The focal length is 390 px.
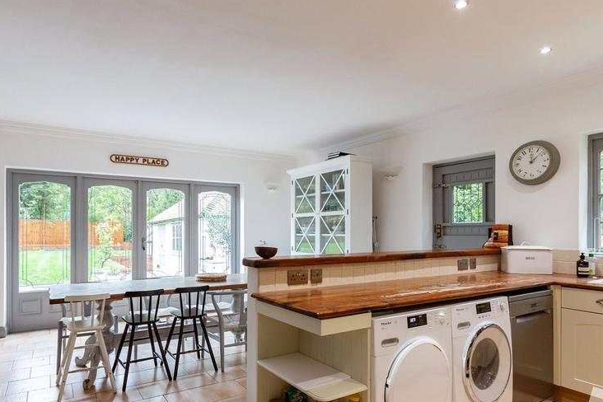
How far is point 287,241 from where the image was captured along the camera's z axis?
256 inches

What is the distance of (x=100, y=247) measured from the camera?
16.3 ft

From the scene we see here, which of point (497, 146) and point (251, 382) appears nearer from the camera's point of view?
point (251, 382)

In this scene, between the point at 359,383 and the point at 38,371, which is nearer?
the point at 359,383

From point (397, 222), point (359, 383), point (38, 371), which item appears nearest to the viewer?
point (359, 383)

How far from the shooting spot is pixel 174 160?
5443 millimetres

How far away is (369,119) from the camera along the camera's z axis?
4.56m

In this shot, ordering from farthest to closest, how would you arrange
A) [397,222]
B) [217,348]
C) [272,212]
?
[272,212]
[397,222]
[217,348]

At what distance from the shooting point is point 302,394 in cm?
202

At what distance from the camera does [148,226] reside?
5365mm

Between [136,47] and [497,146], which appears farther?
[497,146]

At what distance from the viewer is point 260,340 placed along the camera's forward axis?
2064mm

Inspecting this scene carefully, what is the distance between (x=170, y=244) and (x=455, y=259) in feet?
12.9

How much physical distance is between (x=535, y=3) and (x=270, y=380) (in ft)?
8.35

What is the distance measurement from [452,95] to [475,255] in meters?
1.52

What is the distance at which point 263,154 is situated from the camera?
6199mm

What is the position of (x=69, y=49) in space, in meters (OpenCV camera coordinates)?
(-1.58, -1.03, 2.60)

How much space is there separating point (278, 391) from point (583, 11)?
2.79m

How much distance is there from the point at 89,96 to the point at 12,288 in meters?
2.73

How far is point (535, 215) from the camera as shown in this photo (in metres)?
3.62

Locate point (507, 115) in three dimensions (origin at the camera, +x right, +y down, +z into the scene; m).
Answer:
(1.95, -0.80, 3.90)

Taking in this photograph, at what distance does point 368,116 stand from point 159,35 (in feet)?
8.35

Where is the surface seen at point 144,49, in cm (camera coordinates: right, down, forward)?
(-108, -104, 266)
